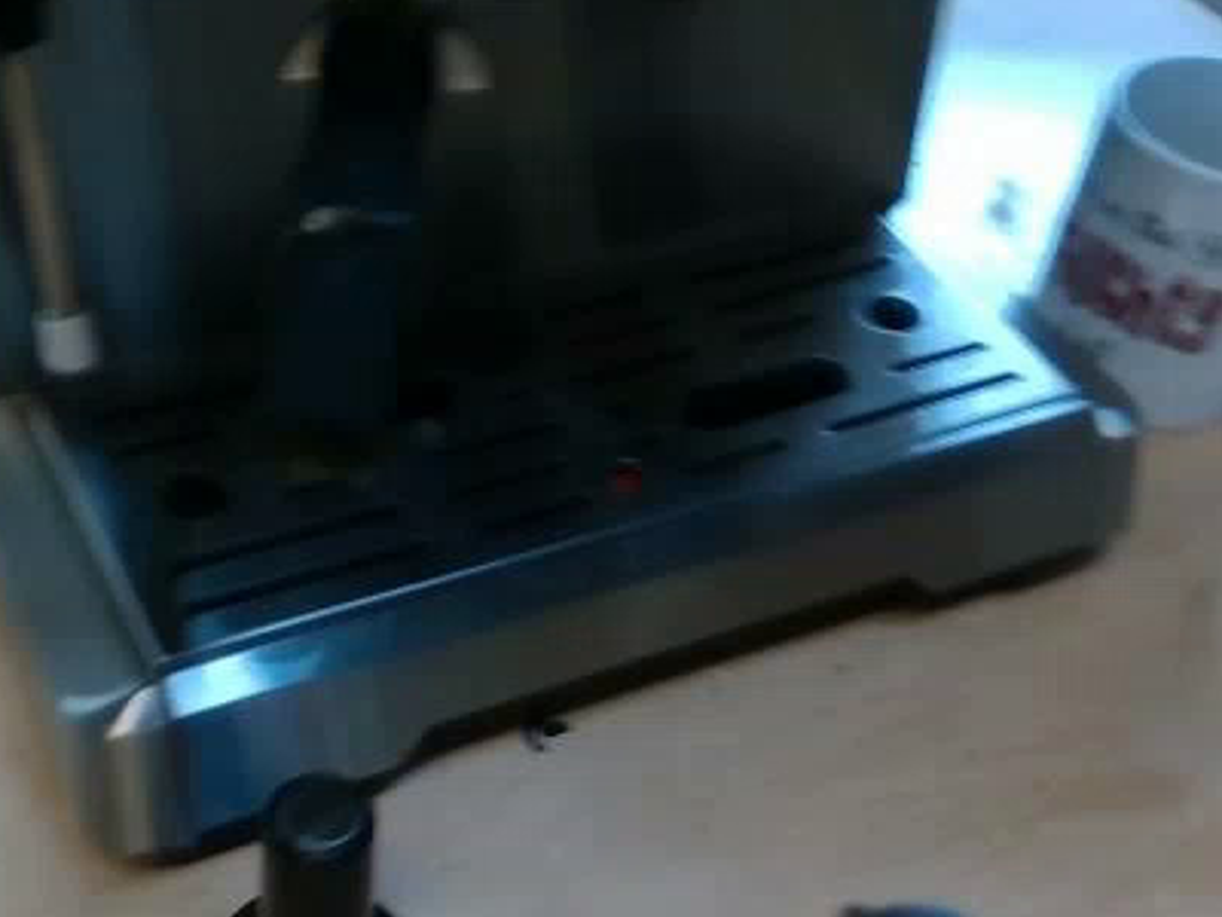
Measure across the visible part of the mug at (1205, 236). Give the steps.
Physical size ≈ 11.7 cm
Edge pixels: (1195, 425), (1215, 59)
Size in pixels = sqrt((1215 - 1195)^2 + (425 - 59)^2) = 367 px
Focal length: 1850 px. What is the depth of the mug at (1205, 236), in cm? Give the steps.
Distance = focal length * physical size / size in pixels = 1850 * 11.7 / 367 = 59.0 cm
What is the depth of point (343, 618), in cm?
45.3
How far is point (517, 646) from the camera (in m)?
0.470
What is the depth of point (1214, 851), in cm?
49.2
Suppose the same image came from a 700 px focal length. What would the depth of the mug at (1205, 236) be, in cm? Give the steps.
Distance = focal length * physical size / size in pixels = 700 * 11.7 / 367 = 22.3 cm
